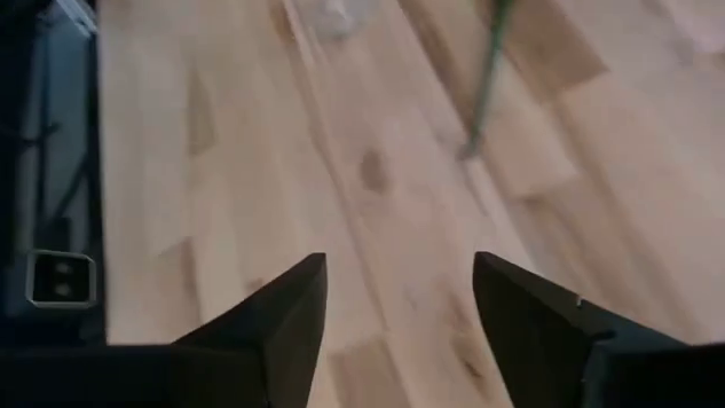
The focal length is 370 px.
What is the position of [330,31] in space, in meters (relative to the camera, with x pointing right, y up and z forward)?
(-0.026, 0.142, 0.305)

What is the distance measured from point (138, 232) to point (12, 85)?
361mm

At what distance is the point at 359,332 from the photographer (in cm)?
22.4

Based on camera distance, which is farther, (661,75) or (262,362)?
(661,75)

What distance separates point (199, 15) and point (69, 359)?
0.425 meters

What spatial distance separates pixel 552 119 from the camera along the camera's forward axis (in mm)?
218

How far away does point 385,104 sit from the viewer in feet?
0.868

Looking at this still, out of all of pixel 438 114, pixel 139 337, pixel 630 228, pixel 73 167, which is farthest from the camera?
pixel 73 167

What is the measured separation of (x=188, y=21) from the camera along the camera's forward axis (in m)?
0.384

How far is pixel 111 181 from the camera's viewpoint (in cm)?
35.5

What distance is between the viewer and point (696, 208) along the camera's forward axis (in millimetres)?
180

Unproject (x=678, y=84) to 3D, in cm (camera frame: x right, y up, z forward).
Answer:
(17.3, 6.5, 19.8)

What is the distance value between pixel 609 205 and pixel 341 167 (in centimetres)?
16.3

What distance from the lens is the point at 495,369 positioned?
0.193 meters

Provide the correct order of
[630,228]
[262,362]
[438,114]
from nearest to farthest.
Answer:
[262,362]
[630,228]
[438,114]

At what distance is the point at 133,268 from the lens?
311 millimetres

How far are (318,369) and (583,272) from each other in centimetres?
16.0

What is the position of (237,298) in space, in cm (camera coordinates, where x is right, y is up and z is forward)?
(-8.8, -6.7, 26.4)

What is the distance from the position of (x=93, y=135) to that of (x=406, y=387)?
1.293ft

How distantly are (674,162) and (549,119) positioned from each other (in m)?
0.066

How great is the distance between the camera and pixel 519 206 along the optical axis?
0.211m

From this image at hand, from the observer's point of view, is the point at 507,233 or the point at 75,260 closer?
the point at 507,233

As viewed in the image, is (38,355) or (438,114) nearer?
(38,355)
